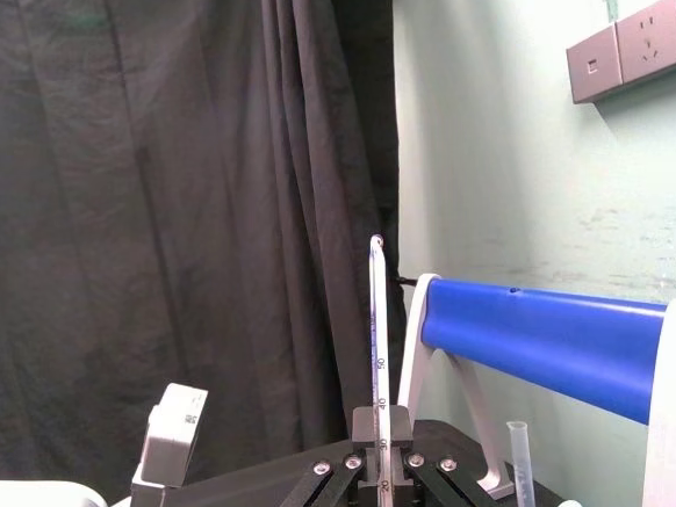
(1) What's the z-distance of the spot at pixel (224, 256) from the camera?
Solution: 113.8 centimetres
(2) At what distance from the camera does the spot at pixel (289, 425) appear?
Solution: 109.4 centimetres
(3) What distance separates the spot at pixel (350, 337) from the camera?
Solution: 89.2 centimetres
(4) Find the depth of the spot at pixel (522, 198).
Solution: 88.2 centimetres
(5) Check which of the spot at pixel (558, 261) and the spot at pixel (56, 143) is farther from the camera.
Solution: The spot at pixel (56, 143)
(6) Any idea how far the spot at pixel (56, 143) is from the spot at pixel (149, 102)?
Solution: 23.4 centimetres
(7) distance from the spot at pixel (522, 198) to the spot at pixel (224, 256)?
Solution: 69.8 centimetres
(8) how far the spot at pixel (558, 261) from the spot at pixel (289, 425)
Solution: 70.7 centimetres
